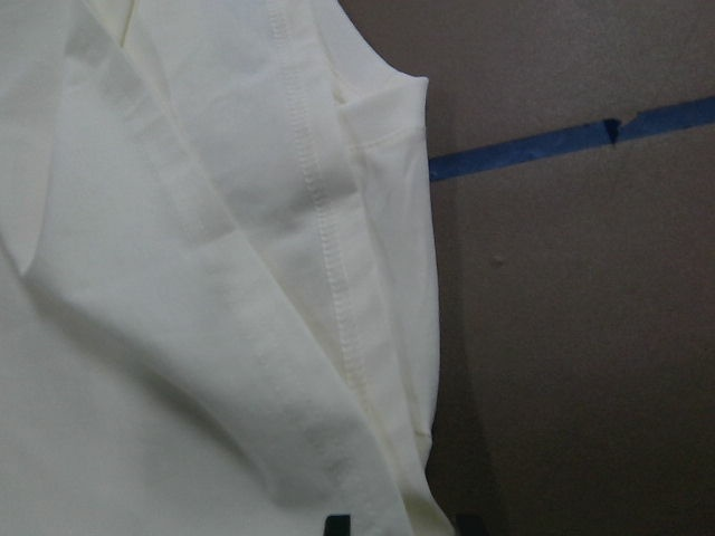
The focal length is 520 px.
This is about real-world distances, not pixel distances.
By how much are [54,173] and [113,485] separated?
0.14 meters

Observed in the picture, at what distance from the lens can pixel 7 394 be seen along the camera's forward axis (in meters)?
0.21

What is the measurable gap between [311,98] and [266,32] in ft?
0.17

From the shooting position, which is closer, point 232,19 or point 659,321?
point 659,321

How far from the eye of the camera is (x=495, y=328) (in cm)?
17.8

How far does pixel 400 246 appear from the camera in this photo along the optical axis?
0.623 ft

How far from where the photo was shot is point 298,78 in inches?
8.63

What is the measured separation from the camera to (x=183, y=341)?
7.69 inches

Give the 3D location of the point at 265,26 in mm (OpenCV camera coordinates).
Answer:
(-44, -112, 240)

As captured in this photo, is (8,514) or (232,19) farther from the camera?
(232,19)

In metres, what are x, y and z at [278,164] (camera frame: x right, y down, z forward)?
(-0.033, -0.042, 0.212)

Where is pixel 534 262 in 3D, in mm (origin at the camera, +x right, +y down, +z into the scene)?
(61, -1, 180)

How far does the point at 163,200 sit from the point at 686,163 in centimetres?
20.0

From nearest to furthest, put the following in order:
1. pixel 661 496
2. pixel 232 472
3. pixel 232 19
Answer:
pixel 661 496, pixel 232 472, pixel 232 19

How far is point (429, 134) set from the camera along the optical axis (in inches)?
8.07

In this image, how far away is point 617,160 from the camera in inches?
7.18

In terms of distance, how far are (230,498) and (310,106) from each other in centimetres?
15.3

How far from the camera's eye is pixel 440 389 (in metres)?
0.18

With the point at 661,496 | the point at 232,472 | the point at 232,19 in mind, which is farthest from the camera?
the point at 232,19

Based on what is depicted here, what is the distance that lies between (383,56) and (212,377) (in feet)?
0.49

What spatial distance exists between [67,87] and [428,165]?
19.7 cm

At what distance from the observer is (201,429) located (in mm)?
191

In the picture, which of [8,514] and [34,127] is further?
[34,127]
